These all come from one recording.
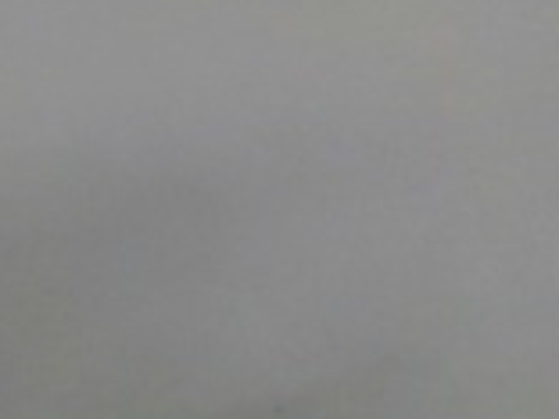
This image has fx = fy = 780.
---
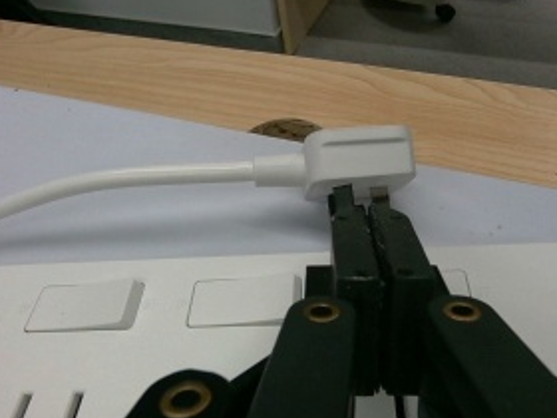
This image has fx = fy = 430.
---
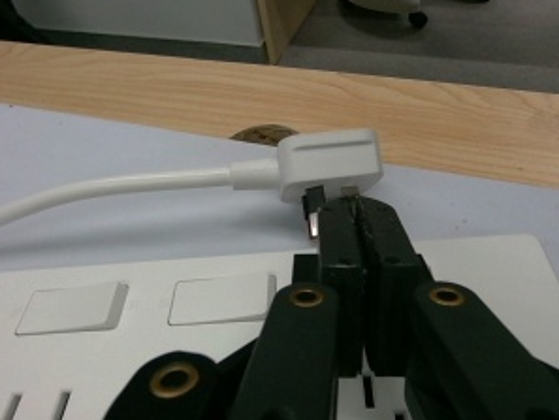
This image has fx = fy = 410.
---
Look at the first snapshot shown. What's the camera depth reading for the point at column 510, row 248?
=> 19.1 centimetres.
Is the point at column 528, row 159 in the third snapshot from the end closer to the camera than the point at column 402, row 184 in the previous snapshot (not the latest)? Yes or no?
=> No.
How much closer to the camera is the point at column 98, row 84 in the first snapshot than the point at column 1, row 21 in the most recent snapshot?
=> 106.3 centimetres.
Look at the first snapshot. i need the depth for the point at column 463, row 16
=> 25.5 centimetres.
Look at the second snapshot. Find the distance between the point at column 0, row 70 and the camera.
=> 32.0 centimetres.
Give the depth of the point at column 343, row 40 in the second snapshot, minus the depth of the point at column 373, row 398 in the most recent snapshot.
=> 141.1 centimetres.
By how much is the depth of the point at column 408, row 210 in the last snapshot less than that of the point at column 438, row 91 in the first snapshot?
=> 6.8 centimetres.
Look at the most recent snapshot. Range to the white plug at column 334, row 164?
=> 13.6 centimetres.
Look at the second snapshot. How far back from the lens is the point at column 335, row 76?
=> 26.3 centimetres.
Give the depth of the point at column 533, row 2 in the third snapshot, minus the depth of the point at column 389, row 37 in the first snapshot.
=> 128.7 centimetres.
